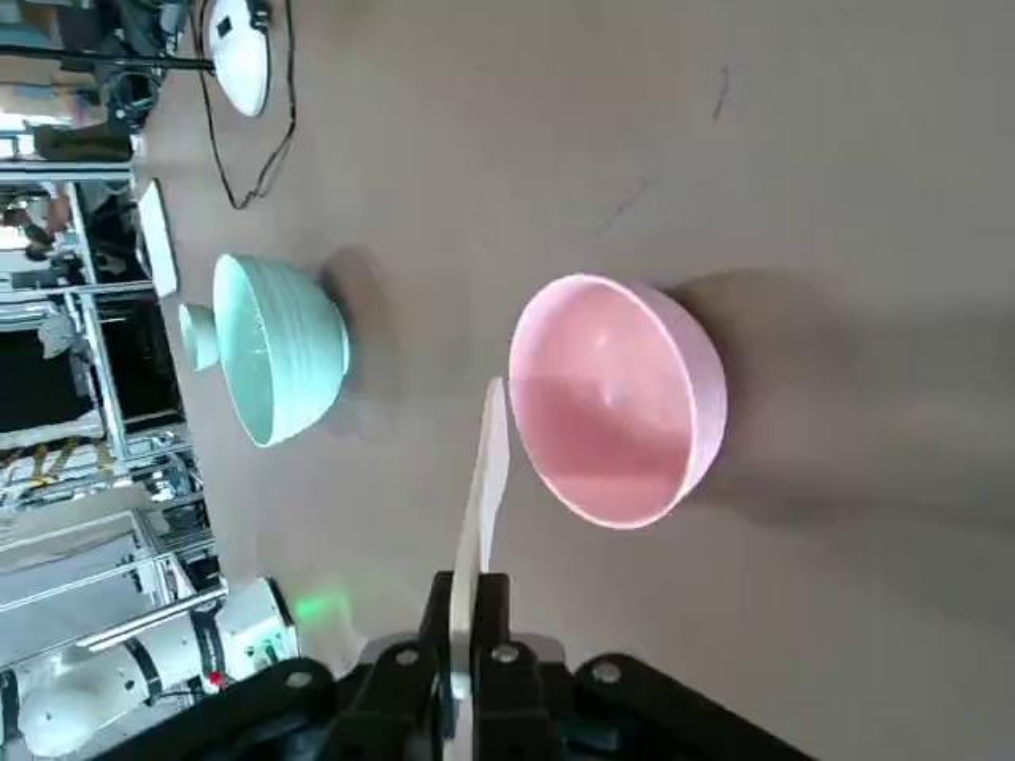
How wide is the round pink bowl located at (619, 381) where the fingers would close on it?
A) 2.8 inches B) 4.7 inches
B) 4.7 inches
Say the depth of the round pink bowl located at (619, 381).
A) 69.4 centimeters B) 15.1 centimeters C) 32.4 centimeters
C) 32.4 centimeters
